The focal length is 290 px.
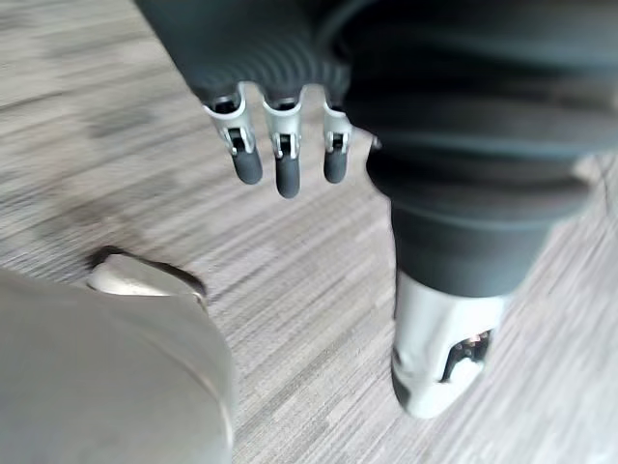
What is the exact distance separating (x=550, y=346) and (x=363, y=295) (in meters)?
1.124

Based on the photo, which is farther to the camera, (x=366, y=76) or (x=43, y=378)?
(x=43, y=378)

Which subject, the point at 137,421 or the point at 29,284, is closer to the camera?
the point at 137,421

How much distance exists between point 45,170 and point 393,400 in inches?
36.52

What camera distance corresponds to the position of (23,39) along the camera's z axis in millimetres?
446

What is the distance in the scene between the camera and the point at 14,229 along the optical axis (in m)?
0.438

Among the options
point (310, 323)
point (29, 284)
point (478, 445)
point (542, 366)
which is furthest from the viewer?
point (542, 366)

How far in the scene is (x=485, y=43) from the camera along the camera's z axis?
46mm

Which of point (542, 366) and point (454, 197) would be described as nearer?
point (454, 197)

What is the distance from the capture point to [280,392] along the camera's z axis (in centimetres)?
64.7

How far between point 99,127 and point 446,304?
0.616 meters

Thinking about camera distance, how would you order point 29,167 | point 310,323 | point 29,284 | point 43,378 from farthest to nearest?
1. point 310,323
2. point 29,167
3. point 29,284
4. point 43,378

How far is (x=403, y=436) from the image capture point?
0.834m

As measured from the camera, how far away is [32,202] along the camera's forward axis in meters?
0.450

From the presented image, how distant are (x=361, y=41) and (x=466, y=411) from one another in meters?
1.227

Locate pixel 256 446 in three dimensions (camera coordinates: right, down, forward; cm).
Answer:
(-12.8, 43.7, 61.5)

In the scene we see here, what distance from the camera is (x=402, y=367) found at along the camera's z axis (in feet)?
0.362

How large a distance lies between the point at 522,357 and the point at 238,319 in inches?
47.22

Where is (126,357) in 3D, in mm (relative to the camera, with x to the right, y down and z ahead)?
(-103, 64, 159)

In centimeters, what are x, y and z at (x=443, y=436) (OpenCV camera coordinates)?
(40.3, 62.7, 92.4)

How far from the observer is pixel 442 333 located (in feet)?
0.290

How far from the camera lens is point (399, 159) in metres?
0.063

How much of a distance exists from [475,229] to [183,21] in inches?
3.06
